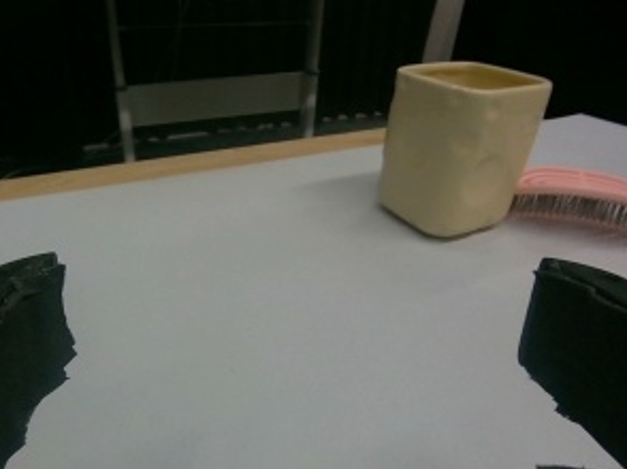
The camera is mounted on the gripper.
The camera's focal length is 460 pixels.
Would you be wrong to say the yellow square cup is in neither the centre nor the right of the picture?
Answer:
Yes
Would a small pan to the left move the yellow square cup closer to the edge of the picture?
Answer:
Yes
